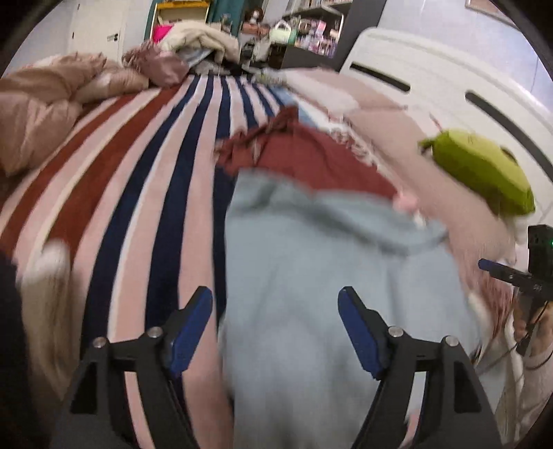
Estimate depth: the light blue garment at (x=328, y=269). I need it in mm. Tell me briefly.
Roughly 217mm from the viewpoint.
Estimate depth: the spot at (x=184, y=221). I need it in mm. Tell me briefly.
Roughly 240mm from the viewpoint.
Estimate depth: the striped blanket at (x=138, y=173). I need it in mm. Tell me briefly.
Roughly 277mm from the viewpoint.
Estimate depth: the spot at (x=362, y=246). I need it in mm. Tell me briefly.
Roughly 239mm from the viewpoint.
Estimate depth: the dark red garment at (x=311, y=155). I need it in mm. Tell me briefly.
Roughly 302mm from the viewpoint.
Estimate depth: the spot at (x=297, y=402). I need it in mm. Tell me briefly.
Roughly 131mm from the viewpoint.
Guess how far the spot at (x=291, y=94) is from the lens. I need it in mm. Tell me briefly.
844mm from the camera.
